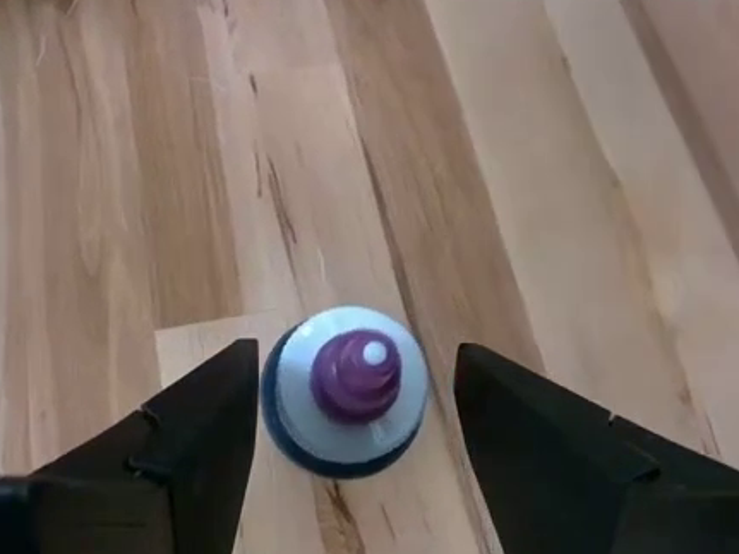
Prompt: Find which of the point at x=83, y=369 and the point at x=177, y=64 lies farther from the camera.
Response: point at x=177, y=64

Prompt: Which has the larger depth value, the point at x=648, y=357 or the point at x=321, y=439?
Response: point at x=648, y=357

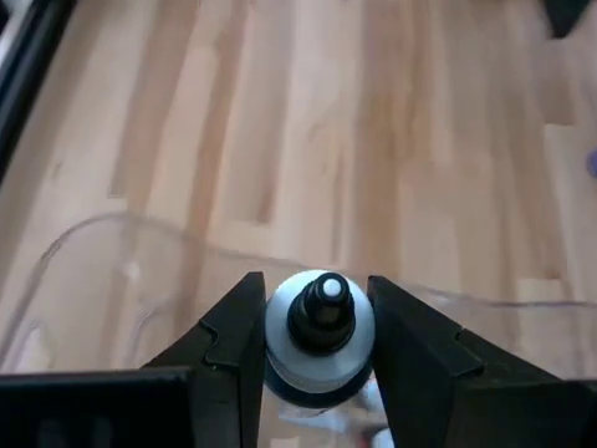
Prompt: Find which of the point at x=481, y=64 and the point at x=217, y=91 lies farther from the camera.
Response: point at x=481, y=64

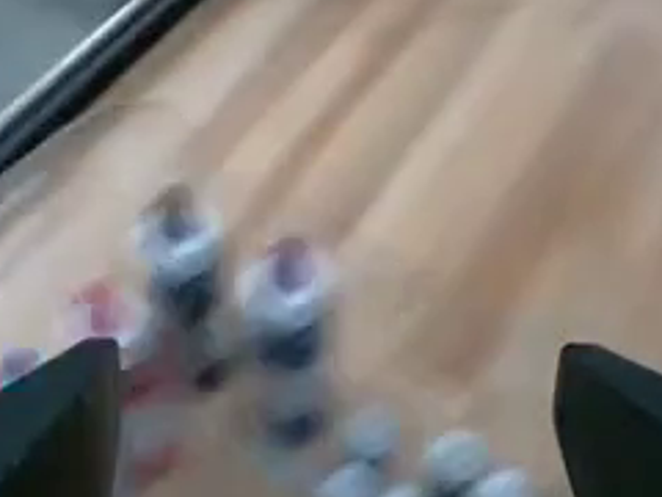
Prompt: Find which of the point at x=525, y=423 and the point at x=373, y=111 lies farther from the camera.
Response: point at x=373, y=111

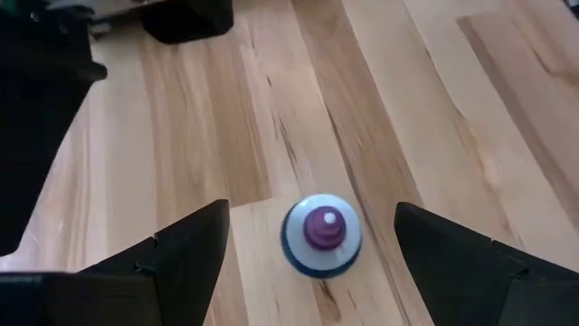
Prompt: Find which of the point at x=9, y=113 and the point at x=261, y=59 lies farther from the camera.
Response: point at x=261, y=59

